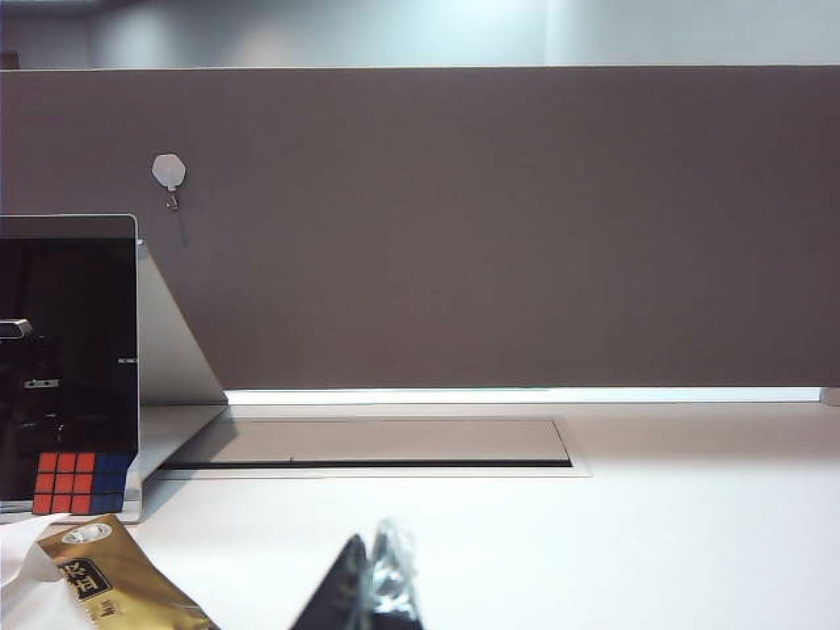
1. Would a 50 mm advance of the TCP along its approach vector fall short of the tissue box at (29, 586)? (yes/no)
Yes.
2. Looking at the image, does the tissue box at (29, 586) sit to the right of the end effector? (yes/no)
No.
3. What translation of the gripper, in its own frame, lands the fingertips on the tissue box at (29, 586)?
Left: 181 mm; down: 174 mm; forward: 106 mm.
